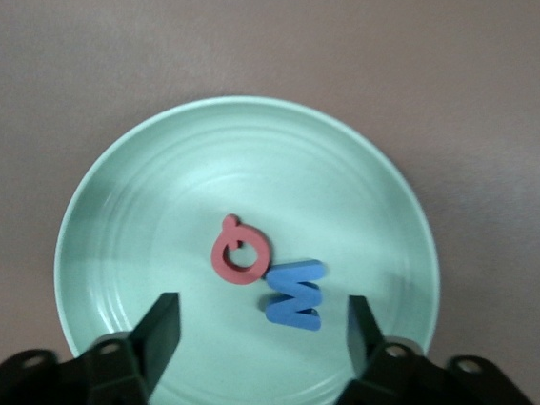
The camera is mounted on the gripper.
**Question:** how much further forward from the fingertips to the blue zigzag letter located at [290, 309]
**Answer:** 4.2 centimeters

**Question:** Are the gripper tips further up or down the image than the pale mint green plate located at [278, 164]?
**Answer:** down

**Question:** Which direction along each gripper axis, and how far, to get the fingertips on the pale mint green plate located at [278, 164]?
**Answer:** right 0.6 centimeters, up 6.7 centimeters, forward 4.2 centimeters

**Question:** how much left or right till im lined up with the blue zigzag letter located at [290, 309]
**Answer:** right 1.3 centimeters

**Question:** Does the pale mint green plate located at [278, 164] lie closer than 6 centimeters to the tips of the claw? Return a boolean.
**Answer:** false

